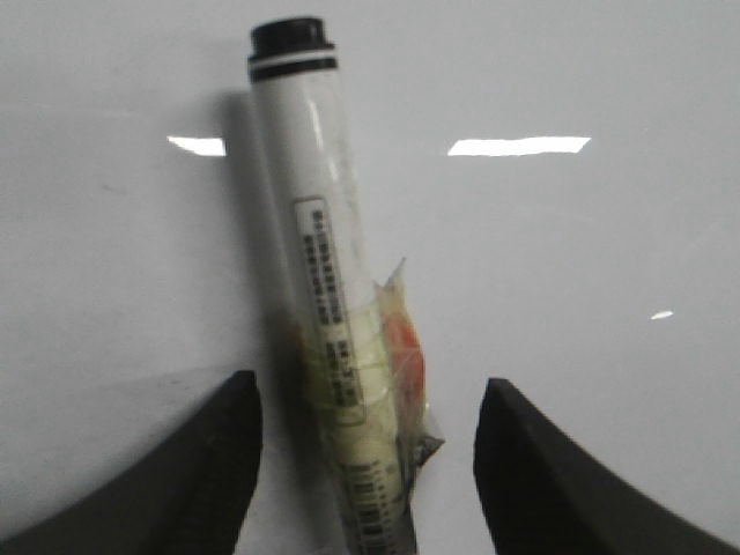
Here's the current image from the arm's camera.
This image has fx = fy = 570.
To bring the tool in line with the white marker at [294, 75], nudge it left.
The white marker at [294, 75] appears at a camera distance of 96 mm.
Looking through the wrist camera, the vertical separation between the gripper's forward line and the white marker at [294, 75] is 66 mm up.
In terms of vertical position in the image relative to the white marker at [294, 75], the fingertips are further down.
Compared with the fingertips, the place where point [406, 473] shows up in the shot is lower.
